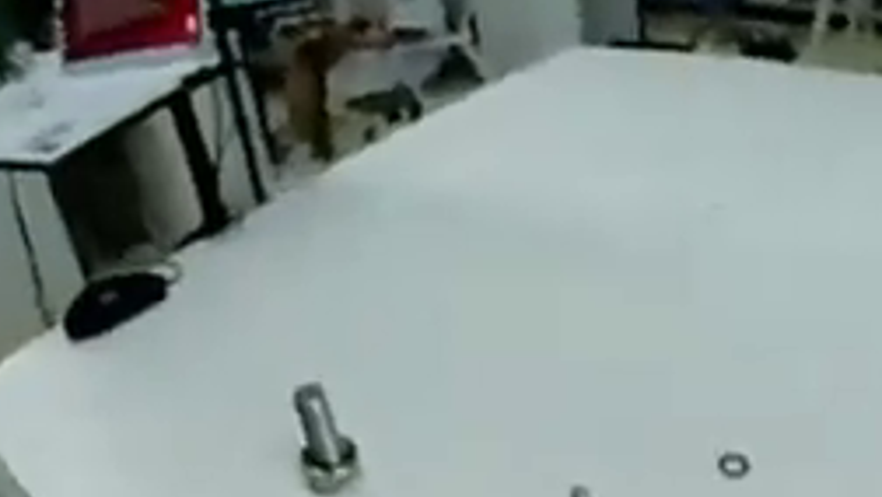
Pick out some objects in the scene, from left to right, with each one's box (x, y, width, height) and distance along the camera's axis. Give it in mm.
- black computer mouse: [63, 270, 109, 70], 694 mm
- small metal bolt: [294, 382, 66, 112], 445 mm

